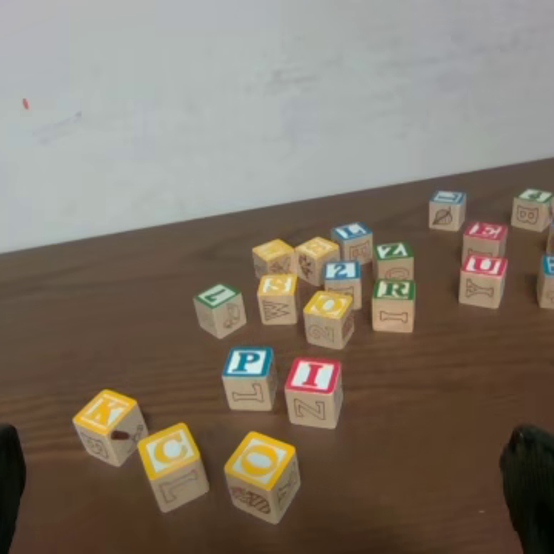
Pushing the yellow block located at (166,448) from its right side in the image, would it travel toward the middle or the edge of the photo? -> the edge
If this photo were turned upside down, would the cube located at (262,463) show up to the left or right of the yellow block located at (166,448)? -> left
